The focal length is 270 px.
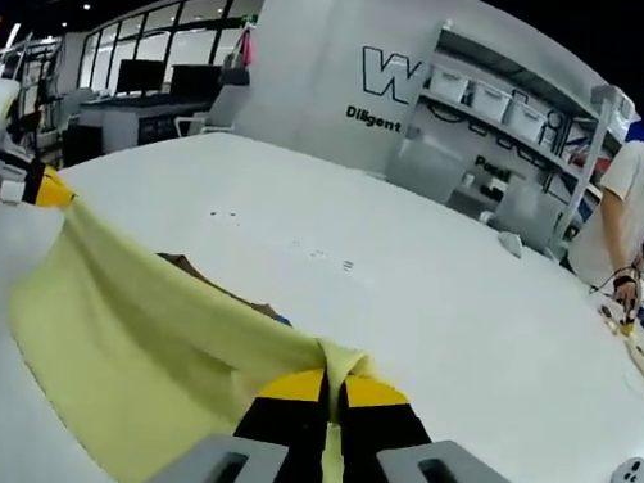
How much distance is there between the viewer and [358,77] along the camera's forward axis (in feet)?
7.120

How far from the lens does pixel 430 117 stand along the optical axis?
2.133 metres

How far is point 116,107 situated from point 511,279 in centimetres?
260.6

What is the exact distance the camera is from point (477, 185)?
2019mm

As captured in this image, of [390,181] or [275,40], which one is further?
[275,40]

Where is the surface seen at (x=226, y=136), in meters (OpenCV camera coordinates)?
(-0.359, -0.394, 0.921)

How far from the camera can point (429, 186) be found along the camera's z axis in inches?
63.98

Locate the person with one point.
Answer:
(634,216)

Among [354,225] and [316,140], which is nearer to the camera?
[354,225]

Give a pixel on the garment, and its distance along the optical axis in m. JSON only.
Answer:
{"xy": [146, 328], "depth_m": 0.154}

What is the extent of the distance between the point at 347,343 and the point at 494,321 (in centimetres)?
25.7

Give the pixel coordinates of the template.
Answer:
(191, 272)

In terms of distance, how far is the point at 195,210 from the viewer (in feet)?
1.325

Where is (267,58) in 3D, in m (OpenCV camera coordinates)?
(-0.522, -1.733, 2.105)

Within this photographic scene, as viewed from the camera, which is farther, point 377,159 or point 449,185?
point 377,159

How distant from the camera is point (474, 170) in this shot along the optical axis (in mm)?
2192

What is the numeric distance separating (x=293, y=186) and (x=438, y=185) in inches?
51.08

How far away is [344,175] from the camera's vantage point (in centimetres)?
80.2

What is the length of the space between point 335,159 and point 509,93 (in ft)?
6.132

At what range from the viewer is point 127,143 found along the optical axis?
5.302 ft
